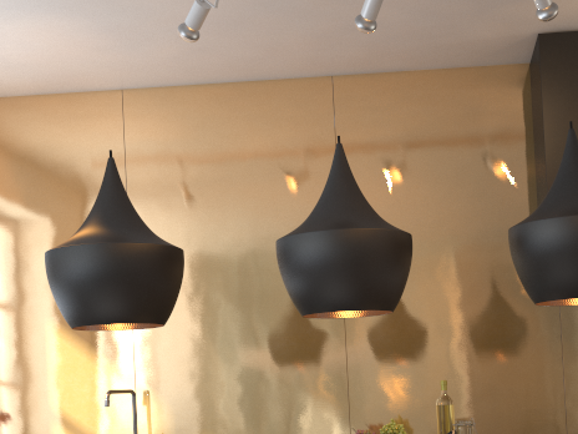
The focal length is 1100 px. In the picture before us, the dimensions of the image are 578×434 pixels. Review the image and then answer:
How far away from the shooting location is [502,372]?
5344 mm

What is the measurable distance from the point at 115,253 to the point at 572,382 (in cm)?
289

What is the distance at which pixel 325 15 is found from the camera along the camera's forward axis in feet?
15.9

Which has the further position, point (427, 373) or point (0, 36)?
point (427, 373)

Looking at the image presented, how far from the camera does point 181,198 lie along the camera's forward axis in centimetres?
570

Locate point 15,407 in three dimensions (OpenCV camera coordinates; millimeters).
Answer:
(-1382, 964, 5645)

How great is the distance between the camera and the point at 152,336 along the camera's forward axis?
5.61 m

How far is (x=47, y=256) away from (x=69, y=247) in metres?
0.11

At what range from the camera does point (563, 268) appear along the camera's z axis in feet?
10.1

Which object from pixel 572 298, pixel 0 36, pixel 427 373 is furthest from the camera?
pixel 427 373

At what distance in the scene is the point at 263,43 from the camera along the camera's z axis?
5171 mm

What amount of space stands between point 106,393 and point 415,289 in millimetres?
1582

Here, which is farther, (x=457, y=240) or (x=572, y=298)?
(x=457, y=240)

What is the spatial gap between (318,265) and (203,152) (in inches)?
105

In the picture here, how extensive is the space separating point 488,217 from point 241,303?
1314 millimetres

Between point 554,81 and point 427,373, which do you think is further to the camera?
point 427,373

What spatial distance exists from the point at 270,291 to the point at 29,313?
1236mm

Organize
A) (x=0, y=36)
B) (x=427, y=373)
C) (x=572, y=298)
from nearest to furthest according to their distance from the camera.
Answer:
(x=572, y=298), (x=0, y=36), (x=427, y=373)

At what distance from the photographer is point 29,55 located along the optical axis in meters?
5.26

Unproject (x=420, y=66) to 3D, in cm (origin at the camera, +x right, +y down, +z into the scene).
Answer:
(66, -74, 558)

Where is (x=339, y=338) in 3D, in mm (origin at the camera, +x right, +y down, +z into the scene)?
(250, 604, 5481)

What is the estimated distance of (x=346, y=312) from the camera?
11.3 ft

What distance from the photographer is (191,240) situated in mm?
5662
